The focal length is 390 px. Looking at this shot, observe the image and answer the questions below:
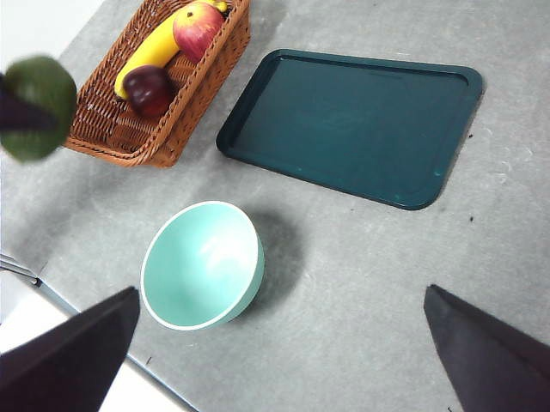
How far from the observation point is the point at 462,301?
107mm

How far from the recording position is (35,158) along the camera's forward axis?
0.989 ft

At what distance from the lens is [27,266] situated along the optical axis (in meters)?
0.511

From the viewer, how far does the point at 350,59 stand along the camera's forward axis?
0.452 metres

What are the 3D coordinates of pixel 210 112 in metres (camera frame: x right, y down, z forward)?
(-0.095, -0.122, 0.511)

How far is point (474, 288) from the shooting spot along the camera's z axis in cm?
30.6

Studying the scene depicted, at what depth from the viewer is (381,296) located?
33.0 cm

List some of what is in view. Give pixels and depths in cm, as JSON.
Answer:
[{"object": "banana", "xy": [155, 56], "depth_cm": 53.0}]

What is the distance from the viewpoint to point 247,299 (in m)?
0.338

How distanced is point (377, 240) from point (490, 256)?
0.090m

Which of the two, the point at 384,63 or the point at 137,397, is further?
the point at 384,63

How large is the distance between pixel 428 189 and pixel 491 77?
0.136 metres

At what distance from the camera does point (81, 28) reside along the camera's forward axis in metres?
0.755

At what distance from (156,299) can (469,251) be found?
27.2 centimetres

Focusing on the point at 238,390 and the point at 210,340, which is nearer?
the point at 238,390

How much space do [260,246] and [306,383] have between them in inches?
4.69

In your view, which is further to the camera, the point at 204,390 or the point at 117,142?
the point at 117,142

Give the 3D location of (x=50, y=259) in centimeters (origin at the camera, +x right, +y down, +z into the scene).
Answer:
(-29.7, 7.0, 50.0)
